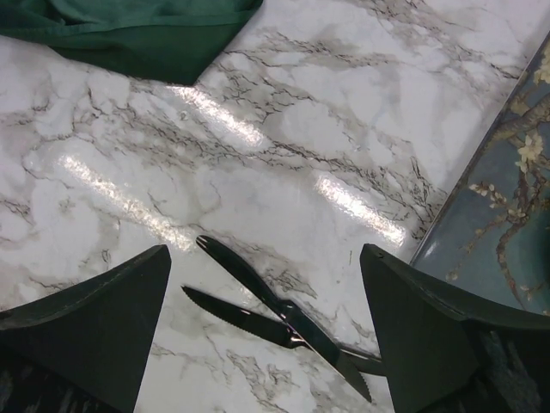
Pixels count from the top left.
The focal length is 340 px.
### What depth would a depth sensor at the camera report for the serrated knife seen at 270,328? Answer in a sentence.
The camera's distance to the serrated knife seen at 270,328 comes out to 314 millimetres.

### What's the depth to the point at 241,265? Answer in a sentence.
The range from the camera to the point at 241,265 is 310 millimetres.

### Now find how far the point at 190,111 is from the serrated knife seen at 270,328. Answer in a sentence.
The actual distance between the serrated knife seen at 270,328 and the point at 190,111 is close to 214 millimetres.

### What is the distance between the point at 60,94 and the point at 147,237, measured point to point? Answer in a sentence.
A string stretched from the point at 60,94 to the point at 147,237 would measure 158 millimetres.

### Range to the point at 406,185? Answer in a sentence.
The point at 406,185 is at a depth of 306 millimetres.

